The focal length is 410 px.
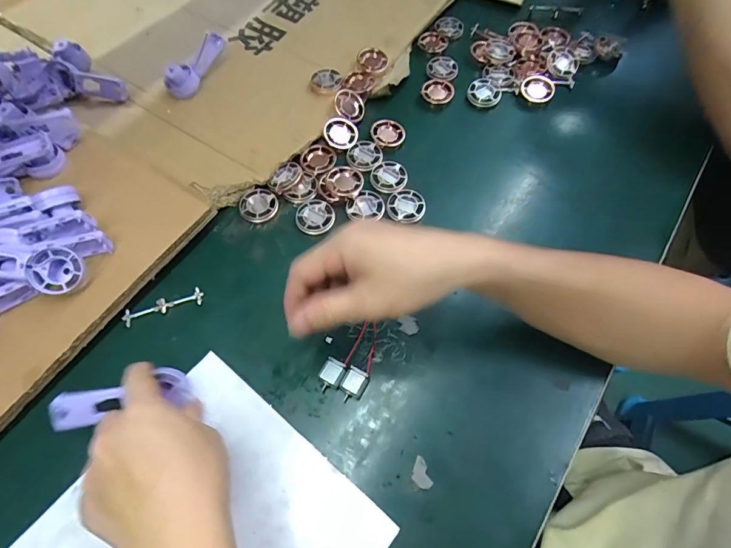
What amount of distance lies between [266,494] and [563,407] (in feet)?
0.81

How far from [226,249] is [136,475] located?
23.1 cm

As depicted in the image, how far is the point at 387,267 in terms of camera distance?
0.857ft

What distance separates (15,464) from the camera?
344 mm

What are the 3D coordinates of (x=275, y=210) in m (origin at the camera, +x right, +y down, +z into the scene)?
(-0.095, -0.067, 0.429)

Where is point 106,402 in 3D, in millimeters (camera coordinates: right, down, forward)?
(-196, 97, 309)

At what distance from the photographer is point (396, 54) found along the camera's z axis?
0.54 m

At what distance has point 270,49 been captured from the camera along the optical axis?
0.53 meters

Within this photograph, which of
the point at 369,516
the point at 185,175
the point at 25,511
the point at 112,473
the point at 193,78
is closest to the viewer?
the point at 112,473

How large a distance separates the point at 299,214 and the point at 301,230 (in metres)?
0.02

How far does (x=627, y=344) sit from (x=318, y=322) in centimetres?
23.2

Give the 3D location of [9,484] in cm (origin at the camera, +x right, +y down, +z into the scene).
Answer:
(-29.5, 17.4, 33.8)

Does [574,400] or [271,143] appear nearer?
[574,400]

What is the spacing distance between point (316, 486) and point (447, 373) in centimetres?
14.0

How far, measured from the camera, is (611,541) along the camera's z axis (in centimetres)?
32.3

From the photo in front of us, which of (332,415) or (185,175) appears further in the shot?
(185,175)

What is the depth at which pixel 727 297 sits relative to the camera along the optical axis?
30.2 cm

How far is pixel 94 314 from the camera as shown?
354 millimetres

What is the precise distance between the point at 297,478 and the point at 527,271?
0.763ft

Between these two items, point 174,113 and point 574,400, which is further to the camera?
point 174,113

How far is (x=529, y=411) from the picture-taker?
338mm

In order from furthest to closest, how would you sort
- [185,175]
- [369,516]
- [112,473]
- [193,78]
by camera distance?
[193,78] → [185,175] → [369,516] → [112,473]

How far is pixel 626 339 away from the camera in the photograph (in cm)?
30.6
